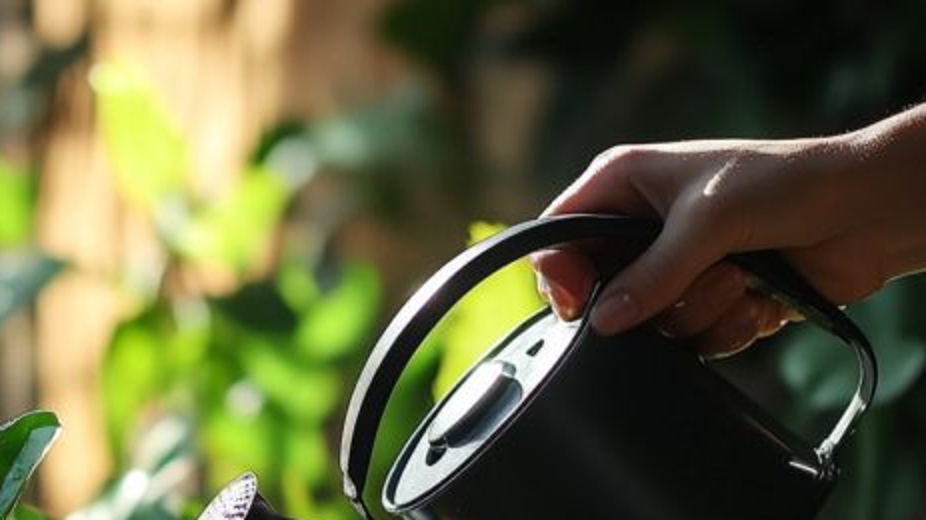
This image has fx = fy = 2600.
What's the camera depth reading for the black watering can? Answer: 0.912m
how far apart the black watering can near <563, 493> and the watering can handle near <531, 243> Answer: 0.088m
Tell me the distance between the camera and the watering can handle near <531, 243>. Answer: 0.900m
